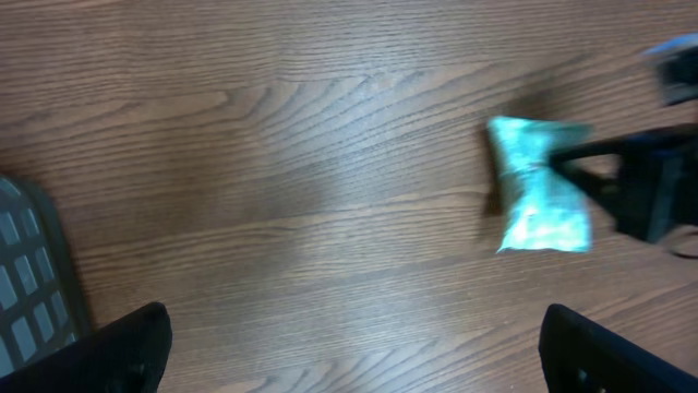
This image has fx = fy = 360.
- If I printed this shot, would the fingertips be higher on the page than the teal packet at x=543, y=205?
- No.
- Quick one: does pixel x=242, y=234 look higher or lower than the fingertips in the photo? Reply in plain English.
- Pixel x=242, y=234 is higher in the photo.
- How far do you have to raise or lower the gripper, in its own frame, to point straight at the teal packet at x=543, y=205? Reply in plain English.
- The gripper should go 3.3 inches down.
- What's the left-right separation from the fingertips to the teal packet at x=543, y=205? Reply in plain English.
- It's 7.3 inches right.
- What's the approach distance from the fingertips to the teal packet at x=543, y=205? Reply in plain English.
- Something like 9.1 inches.
